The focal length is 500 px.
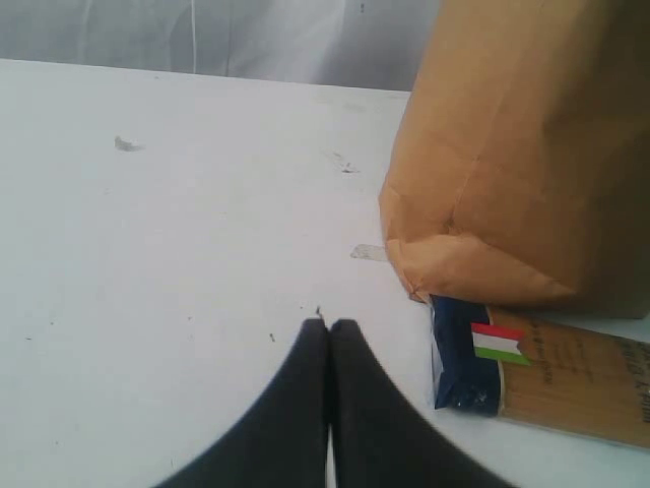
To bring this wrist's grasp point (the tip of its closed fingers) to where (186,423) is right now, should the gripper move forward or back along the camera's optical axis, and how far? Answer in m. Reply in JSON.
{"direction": "forward", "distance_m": 0.151}

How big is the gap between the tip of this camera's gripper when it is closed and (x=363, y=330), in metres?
0.237

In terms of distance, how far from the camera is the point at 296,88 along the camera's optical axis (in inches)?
28.08

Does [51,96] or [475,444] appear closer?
[475,444]

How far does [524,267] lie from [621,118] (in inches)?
4.67

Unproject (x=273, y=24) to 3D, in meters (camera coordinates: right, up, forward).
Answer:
(-0.076, 0.300, 0.767)

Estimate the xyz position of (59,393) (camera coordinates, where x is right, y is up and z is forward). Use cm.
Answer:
(-14.2, -9.3, 27.2)

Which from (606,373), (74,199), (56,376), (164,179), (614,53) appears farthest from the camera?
(164,179)

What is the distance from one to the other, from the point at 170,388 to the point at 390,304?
0.169 metres

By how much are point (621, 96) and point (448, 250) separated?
0.490 feet

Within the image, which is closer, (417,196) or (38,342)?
(38,342)

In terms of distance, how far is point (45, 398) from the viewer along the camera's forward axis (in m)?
0.268

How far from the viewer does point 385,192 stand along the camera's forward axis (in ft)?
1.372

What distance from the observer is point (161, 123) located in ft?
1.813

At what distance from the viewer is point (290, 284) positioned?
1.235ft

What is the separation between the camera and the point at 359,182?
20.66 inches

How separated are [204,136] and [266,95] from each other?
0.523ft

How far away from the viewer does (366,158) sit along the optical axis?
574 millimetres

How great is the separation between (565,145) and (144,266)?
28.6 centimetres

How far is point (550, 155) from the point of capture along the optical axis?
0.934ft

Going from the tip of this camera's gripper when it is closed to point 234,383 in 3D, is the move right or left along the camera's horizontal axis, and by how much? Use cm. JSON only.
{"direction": "left", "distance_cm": 5.4}

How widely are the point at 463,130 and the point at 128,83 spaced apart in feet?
1.516

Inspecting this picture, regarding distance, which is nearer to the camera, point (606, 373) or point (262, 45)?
point (606, 373)

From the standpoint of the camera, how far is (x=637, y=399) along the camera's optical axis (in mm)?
314

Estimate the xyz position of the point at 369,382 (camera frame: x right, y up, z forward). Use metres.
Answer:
(0.008, -0.028, 0.087)

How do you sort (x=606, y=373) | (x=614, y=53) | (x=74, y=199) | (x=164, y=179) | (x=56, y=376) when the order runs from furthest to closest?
(x=164, y=179), (x=74, y=199), (x=606, y=373), (x=56, y=376), (x=614, y=53)

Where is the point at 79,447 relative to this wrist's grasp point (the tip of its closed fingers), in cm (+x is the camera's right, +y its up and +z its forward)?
(-12.2, -8.0, 13.0)
